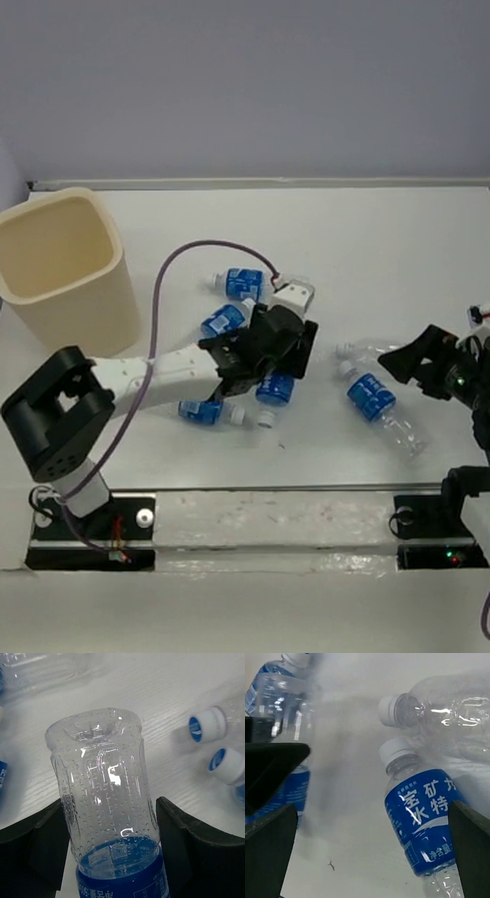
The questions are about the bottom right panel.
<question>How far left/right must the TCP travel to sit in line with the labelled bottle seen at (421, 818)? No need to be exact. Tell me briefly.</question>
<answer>My estimate is 34 mm to the right.</answer>
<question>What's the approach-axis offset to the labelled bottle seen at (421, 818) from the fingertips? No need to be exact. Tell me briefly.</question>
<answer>27 mm ahead.</answer>
